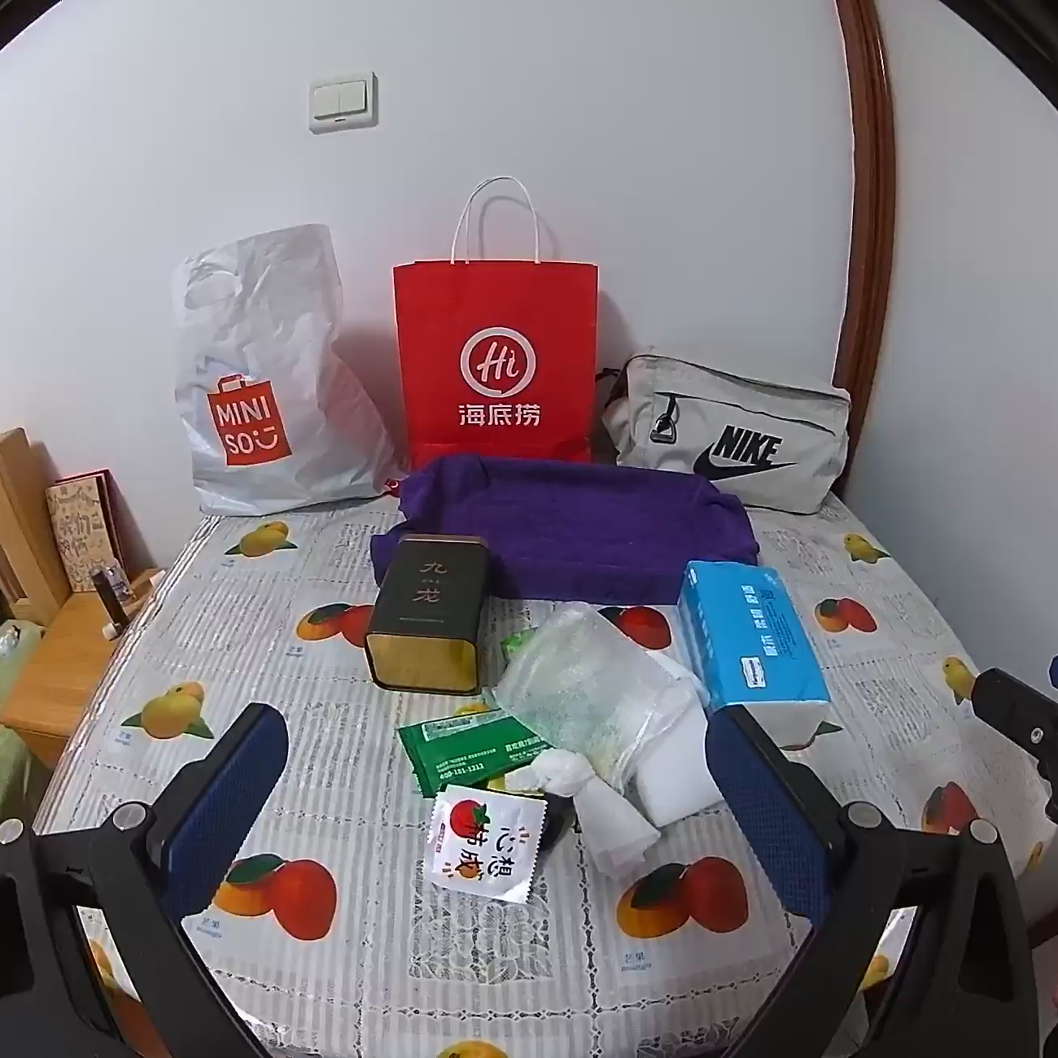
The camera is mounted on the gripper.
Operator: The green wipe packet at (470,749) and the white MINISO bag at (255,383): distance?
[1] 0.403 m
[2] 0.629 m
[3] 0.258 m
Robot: [1]
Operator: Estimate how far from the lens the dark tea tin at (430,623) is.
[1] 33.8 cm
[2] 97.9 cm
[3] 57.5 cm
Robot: [1]
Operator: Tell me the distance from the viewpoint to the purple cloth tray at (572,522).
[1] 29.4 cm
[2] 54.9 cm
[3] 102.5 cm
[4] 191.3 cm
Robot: [2]
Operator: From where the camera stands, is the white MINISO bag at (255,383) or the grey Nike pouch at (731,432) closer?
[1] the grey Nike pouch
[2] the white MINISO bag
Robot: [2]
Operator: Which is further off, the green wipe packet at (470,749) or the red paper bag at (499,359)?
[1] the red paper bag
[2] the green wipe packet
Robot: [1]
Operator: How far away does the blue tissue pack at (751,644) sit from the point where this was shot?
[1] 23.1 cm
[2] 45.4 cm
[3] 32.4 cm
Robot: [3]
